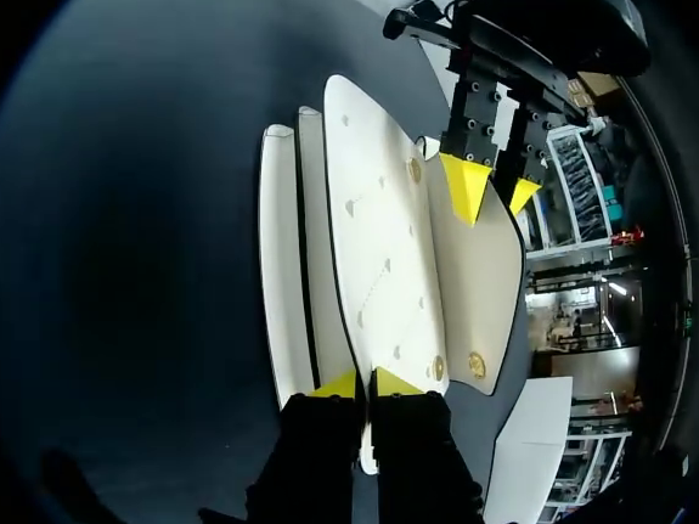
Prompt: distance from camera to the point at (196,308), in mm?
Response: 111 millimetres

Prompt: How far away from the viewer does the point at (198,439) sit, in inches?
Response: 3.6 inches

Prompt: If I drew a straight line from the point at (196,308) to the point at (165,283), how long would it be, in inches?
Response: 0.8 inches

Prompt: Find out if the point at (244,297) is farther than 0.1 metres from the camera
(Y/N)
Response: Y

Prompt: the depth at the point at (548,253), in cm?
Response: 175.2 centimetres

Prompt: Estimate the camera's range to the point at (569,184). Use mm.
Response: 1716 millimetres

